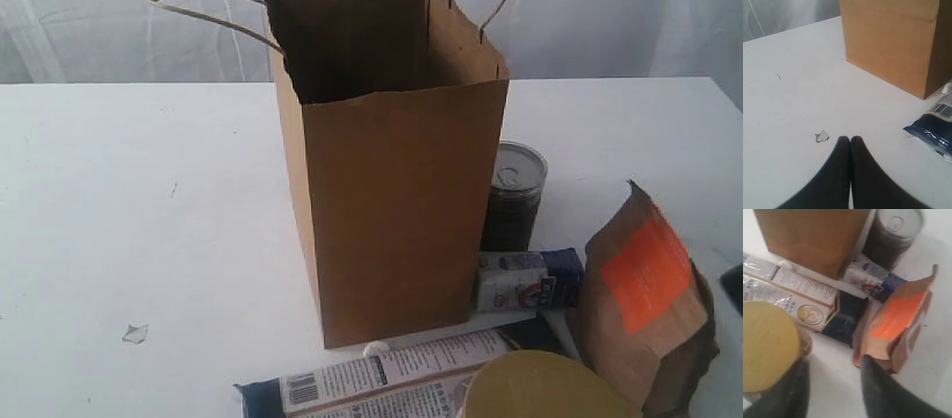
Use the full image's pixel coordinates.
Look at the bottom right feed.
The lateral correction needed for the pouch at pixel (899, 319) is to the right.
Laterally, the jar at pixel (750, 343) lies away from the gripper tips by 7.9 centimeters to the left.
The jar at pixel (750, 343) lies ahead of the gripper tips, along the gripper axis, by 10.5 centimeters.
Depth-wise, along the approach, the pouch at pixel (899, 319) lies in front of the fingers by 14.0 centimeters.
